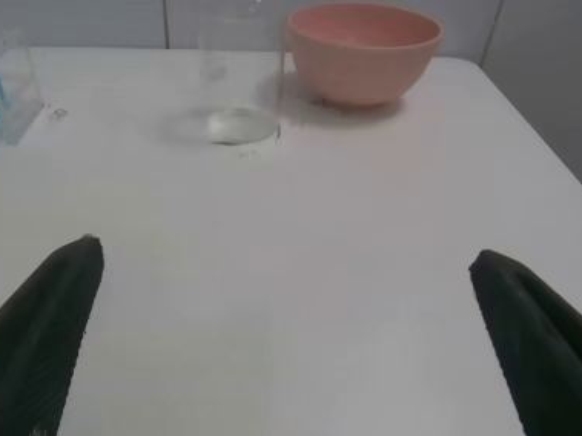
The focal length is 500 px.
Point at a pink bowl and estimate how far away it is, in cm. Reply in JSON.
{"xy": [360, 33], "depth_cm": 54.1}
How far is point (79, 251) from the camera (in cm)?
11.1
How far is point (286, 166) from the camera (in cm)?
42.4
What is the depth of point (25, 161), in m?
0.422
